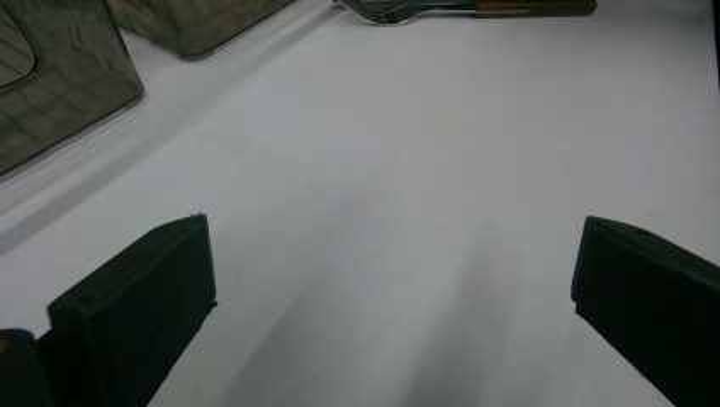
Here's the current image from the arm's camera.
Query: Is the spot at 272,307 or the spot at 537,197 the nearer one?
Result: the spot at 272,307
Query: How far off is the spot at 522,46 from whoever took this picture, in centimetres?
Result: about 24.5 cm
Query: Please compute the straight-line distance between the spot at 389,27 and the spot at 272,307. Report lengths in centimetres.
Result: about 19.9 cm
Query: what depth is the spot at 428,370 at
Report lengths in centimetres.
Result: about 11.7 cm
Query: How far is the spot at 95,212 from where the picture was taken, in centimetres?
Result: about 14.0 cm
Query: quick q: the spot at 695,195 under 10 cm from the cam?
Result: no
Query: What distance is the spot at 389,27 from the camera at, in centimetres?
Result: about 24.3 cm
